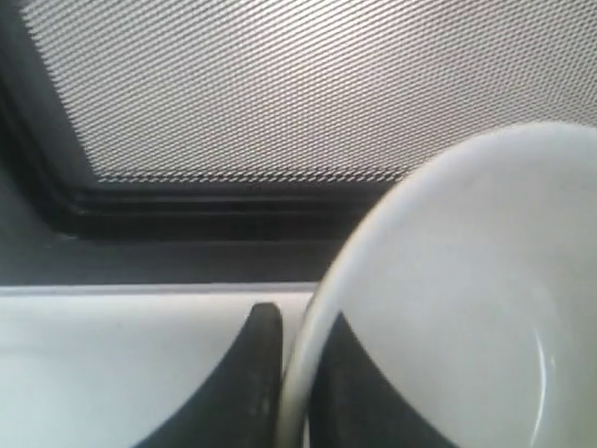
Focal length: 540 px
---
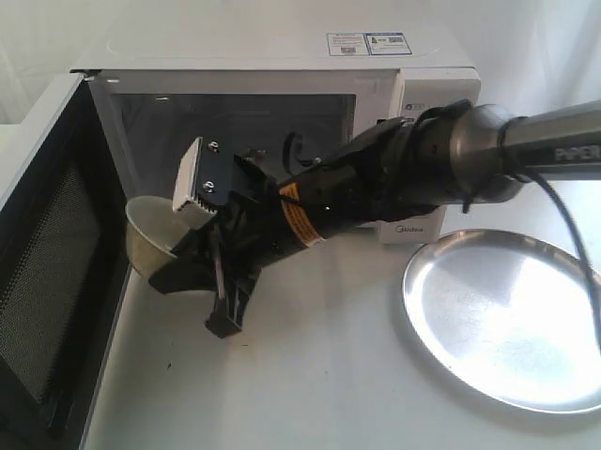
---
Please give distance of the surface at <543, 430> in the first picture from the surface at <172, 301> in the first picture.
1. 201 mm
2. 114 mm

1. 201 mm

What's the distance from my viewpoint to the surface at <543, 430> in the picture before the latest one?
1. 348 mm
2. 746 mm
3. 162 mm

3. 162 mm

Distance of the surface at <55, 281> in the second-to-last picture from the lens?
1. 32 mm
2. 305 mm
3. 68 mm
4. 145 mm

2. 305 mm

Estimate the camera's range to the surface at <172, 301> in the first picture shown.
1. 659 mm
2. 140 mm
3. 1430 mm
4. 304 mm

4. 304 mm

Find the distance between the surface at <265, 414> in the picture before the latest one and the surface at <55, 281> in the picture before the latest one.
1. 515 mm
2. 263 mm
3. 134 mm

2. 263 mm

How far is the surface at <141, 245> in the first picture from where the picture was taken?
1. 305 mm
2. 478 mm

1. 305 mm

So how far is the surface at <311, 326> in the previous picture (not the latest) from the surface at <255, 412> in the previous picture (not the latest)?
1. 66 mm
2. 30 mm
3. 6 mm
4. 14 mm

2. 30 mm

